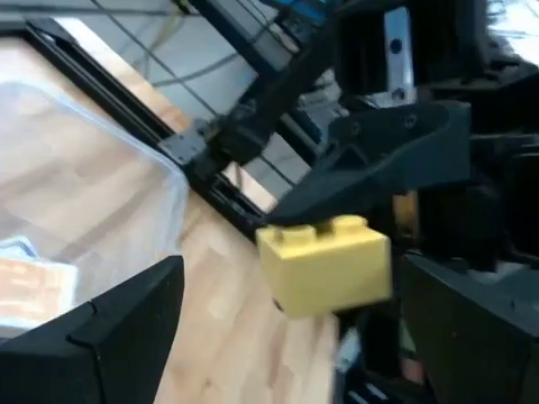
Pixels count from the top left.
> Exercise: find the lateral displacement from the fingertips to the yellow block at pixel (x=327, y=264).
10mm right
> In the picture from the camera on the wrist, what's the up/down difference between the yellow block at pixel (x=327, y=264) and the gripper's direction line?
3mm up
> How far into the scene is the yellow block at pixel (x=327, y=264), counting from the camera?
about 105mm
